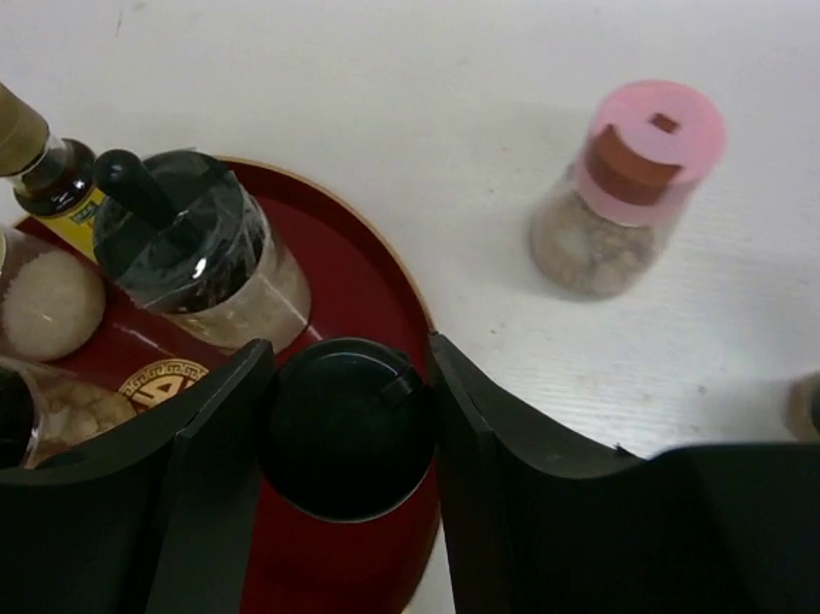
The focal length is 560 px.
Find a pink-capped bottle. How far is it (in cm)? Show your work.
Location: (603, 226)
Edge pixels: (578, 157), (677, 218)
Apparent size = √((677 − 578)² + (218 − 157)²) = 116 px
True size ≈ 4.7 cm
Depth = focal length × true size / apparent size = 560 × 4.7 / 116 = 22.7 cm
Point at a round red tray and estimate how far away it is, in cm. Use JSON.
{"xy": [313, 564], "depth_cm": 26.3}
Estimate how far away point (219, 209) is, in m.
0.209
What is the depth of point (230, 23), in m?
0.397
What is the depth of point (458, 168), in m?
0.331
